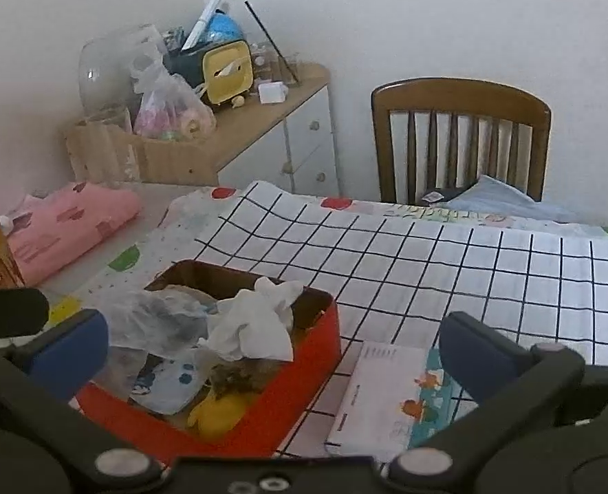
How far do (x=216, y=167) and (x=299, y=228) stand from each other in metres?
0.239

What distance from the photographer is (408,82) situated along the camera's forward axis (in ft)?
3.822

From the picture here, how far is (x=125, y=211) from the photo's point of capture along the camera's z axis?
731 millimetres

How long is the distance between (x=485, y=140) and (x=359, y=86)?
1.183 feet

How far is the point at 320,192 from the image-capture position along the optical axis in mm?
1304

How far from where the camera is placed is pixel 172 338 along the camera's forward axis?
1.411ft

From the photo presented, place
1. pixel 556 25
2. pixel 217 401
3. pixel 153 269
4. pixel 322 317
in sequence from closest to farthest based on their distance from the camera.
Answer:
pixel 217 401 → pixel 322 317 → pixel 153 269 → pixel 556 25

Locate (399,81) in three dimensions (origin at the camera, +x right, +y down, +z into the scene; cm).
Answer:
(23.6, -39.5, 118.2)

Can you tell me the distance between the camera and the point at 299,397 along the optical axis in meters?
0.404

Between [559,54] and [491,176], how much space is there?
34.5cm

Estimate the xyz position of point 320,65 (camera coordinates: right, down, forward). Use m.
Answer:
(0.048, -0.479, 1.298)

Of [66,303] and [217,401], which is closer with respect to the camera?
[217,401]

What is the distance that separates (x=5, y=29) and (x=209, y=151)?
456 mm

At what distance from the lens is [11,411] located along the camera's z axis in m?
0.064

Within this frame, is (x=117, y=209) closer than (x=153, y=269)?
No

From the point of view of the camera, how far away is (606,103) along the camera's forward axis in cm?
106.6

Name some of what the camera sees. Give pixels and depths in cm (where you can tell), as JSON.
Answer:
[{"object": "red tin tray", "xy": [322, 333], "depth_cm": 42.7}, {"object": "white crumpled cloth", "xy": [253, 323], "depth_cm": 36.5}, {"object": "yellow soft toy", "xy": [219, 415], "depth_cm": 36.3}, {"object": "small book", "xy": [391, 398], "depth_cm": 38.8}, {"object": "clear plastic bag", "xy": [150, 319]}, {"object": "pink folded cloth", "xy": [74, 223], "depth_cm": 72.7}]

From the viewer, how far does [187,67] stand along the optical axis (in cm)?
104.3
